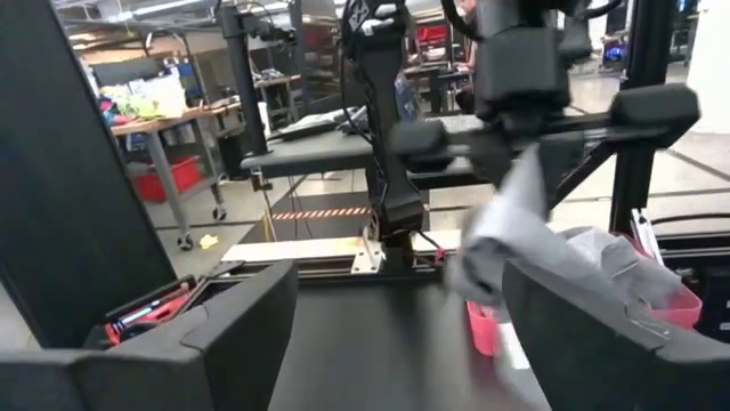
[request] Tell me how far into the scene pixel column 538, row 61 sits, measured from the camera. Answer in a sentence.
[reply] Along the camera's viewing axis, pixel column 538, row 61 is 8.5 inches out.
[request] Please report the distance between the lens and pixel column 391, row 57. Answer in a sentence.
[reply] From where the picture was taken, pixel column 391, row 57 is about 20.2 inches away.
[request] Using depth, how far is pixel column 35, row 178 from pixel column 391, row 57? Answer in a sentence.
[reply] As the crow flies, pixel column 35, row 178 to pixel column 391, row 57 is 58.8 inches.
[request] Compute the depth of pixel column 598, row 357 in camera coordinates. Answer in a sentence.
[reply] Pixel column 598, row 357 has a depth from the camera of 2.7 inches.
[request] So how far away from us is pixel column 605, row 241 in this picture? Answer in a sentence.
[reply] In this image, the depth of pixel column 605, row 241 is roughly 18.0 inches.
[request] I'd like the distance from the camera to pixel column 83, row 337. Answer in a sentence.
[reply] The scene depth at pixel column 83, row 337 is 57.9 inches.
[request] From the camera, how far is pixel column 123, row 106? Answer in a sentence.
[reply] The camera's distance to pixel column 123, row 106 comes out to 102.2 inches.
